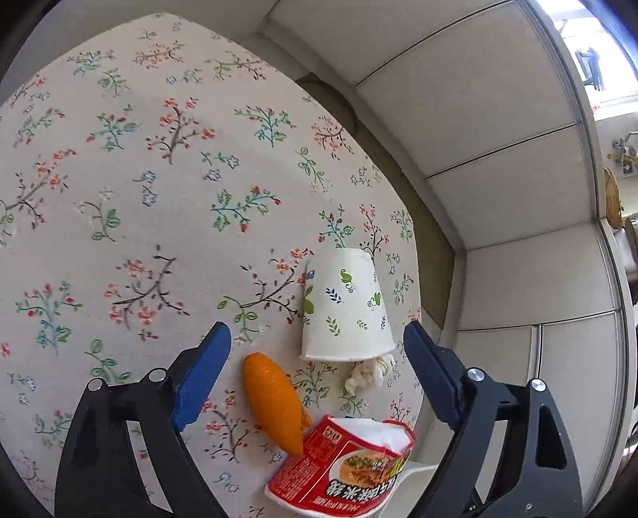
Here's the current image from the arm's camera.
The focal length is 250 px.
<question>On screen, must the orange wrapper at x=275, y=405 move down or up to reach the paper cup at x=342, y=314?</question>
<answer>Up</answer>
<question>I'm curious, is the paper cup at x=342, y=314 wider than 0.1 m? Write 1 for yes and 0 for no.</question>
<answer>0</answer>
